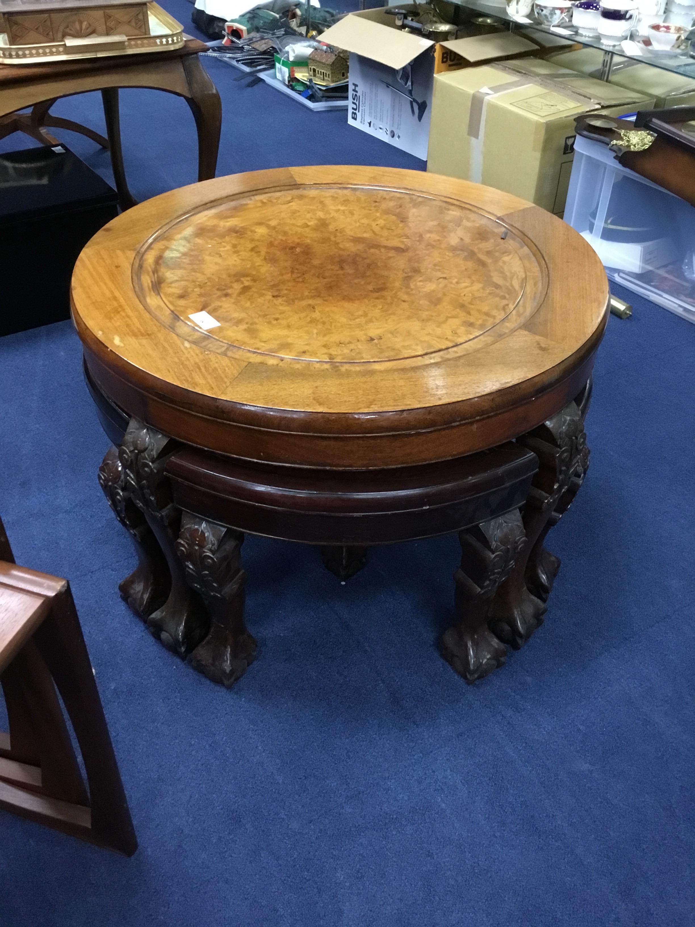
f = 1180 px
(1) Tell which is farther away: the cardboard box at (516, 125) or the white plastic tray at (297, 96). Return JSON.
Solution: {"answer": "white plastic tray"}
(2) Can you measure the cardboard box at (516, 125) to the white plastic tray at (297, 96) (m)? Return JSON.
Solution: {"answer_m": 1.12}
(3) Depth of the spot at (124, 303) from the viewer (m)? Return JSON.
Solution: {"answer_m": 1.60}
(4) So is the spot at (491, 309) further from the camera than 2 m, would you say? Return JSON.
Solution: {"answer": false}
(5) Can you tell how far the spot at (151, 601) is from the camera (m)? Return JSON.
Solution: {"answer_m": 1.77}
